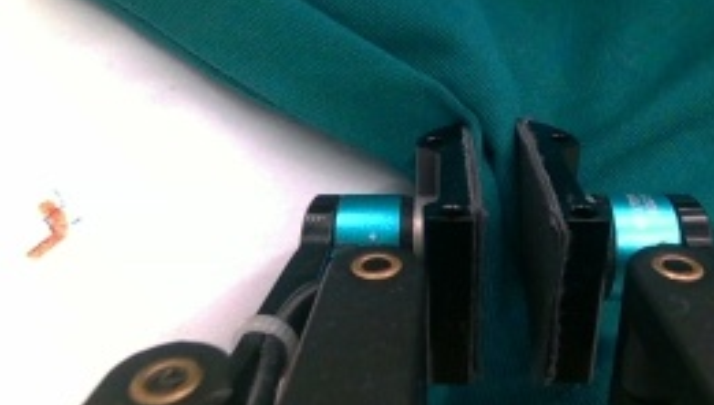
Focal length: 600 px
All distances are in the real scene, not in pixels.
The segment joining the point at [20, 291] and the point at [50, 299] has a length of 0.005 meters.
The point at [570, 129] has a depth from the camera of 0.103 meters.
When the point at [151, 160] and the point at [504, 228] are compared by camera distance, the farther is the point at [151, 160].
In this image, the depth of the point at [220, 124] is roughly 0.126 meters.
The point at [151, 160] and the point at [220, 124] are 0.015 meters apart.
The point at [50, 299] lies at roughly 0.110 meters from the camera.
